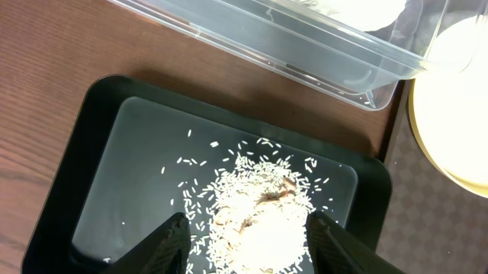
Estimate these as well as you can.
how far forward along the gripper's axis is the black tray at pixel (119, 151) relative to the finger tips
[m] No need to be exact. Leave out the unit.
0.14
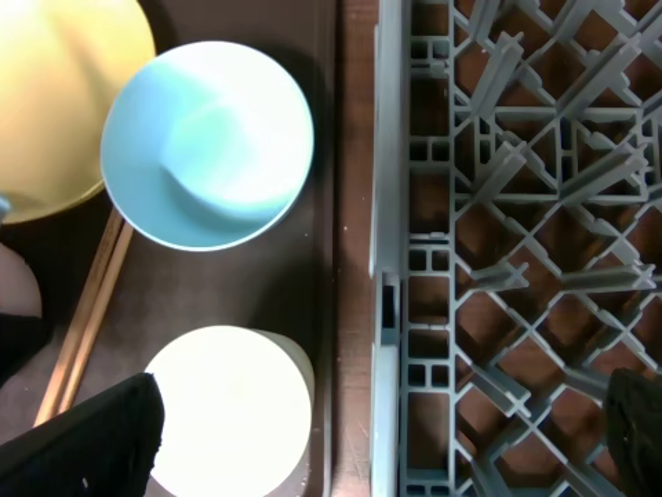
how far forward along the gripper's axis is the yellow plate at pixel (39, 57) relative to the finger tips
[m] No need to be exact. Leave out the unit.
0.26
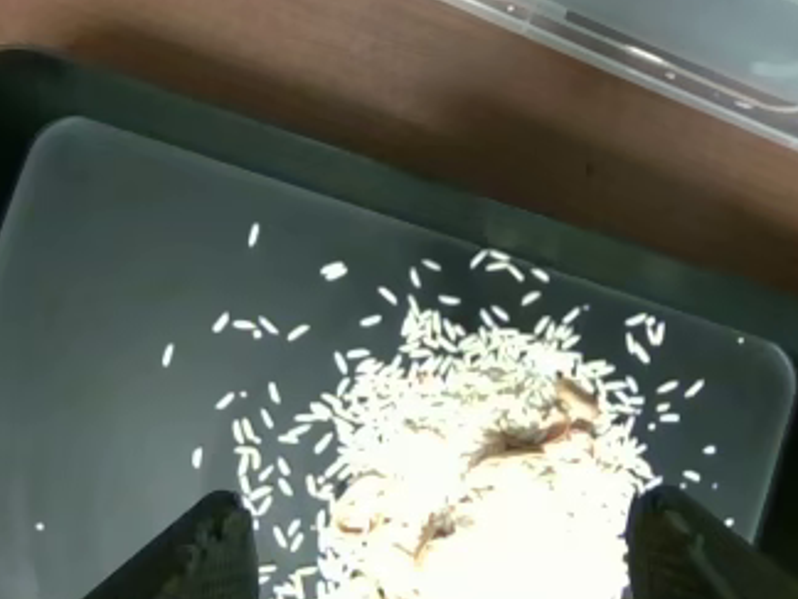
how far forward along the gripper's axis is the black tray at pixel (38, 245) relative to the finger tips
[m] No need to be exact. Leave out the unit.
0.14
